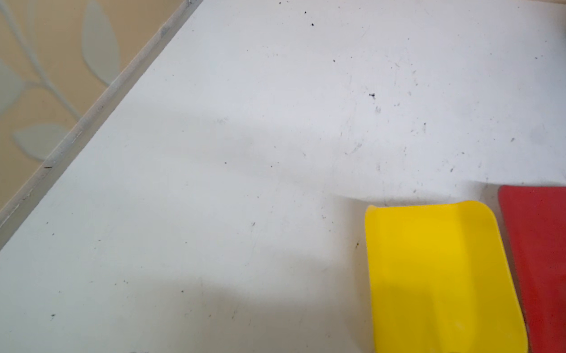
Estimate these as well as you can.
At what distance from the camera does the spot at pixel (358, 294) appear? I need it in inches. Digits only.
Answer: 6.1
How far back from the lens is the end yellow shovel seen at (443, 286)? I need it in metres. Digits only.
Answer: 0.139
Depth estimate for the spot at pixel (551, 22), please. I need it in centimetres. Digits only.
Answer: 29.4
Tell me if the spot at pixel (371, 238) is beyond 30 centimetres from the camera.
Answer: Nope
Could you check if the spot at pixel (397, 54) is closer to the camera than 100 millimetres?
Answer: Nope
